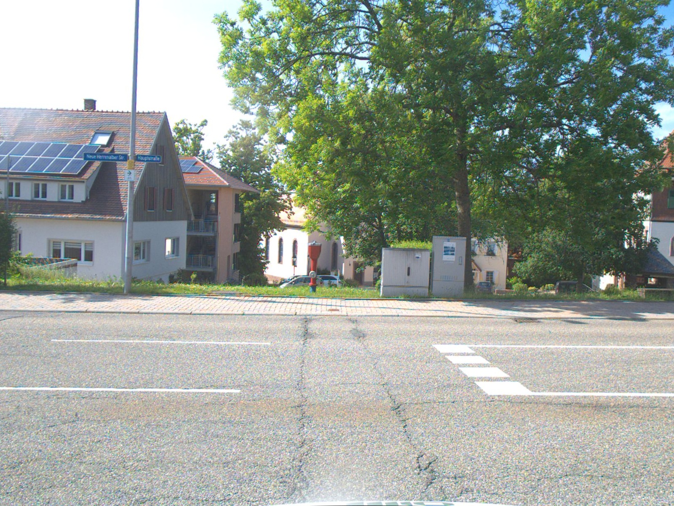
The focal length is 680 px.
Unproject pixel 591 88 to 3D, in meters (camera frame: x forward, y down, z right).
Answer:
(15.08, -3.52, 5.72)

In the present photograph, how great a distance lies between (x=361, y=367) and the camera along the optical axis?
8.29 metres

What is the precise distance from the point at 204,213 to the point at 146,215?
89.9ft

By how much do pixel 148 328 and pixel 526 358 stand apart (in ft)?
19.8

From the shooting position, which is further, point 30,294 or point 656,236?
point 656,236

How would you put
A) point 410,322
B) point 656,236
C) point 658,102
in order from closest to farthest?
point 410,322, point 658,102, point 656,236

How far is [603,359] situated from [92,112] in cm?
4086

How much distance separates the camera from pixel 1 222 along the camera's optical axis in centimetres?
1651

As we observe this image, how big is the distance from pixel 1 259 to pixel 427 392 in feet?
43.6

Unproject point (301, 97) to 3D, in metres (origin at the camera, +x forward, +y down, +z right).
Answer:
(17.94, -3.91, -0.93)

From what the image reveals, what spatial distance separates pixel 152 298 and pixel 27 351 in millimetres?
6194

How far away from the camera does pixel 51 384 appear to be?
7.04 metres

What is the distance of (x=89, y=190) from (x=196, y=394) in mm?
35680

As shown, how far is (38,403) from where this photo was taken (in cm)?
630

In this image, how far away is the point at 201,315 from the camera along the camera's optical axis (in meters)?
13.2

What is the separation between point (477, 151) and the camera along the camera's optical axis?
1879 cm

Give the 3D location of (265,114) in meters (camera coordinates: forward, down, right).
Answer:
(18.11, -3.49, -1.89)

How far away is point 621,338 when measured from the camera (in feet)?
35.6

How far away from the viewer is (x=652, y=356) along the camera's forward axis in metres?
9.25

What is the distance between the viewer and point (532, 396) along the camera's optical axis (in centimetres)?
680

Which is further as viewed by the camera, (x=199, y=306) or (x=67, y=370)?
(x=199, y=306)

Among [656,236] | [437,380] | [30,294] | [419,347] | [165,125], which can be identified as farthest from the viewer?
[656,236]

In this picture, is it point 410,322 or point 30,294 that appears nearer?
point 410,322
